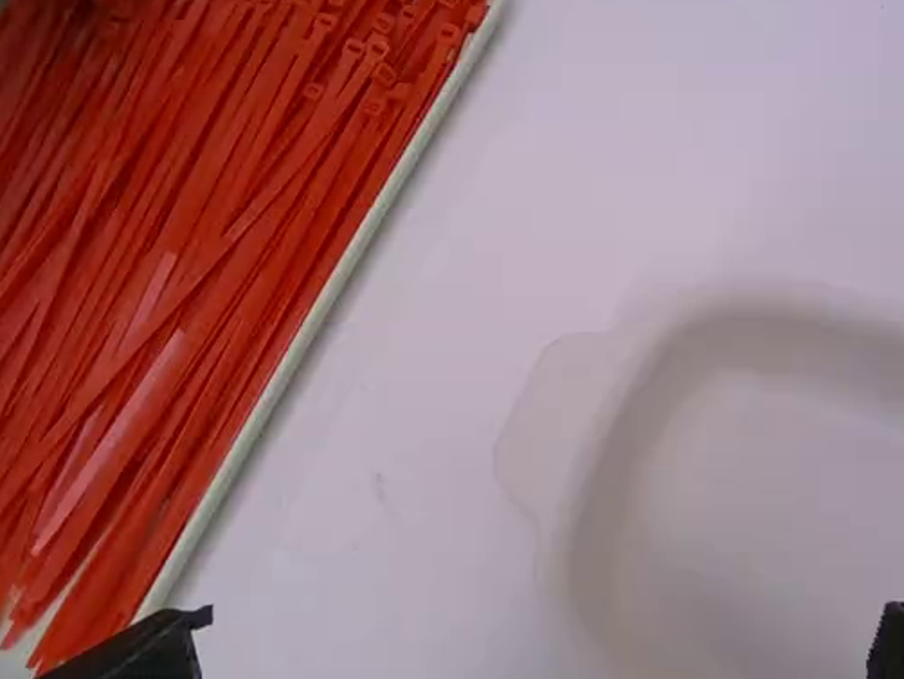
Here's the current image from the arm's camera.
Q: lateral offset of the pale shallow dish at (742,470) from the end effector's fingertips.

Right: 2.8in

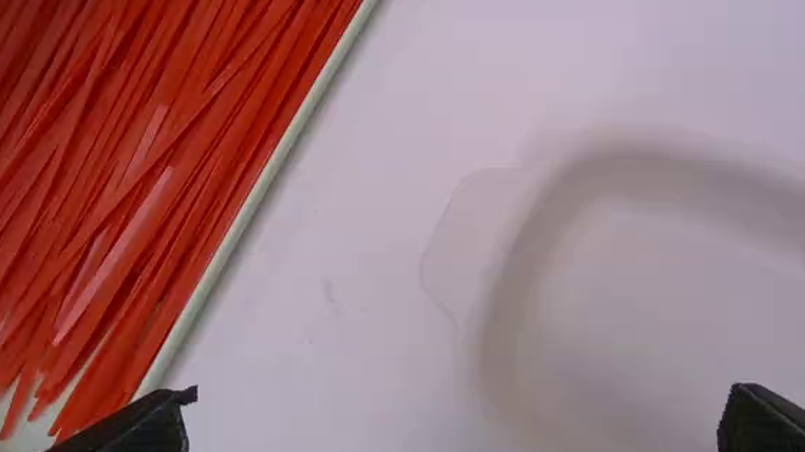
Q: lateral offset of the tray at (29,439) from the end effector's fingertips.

Left: 7.8in

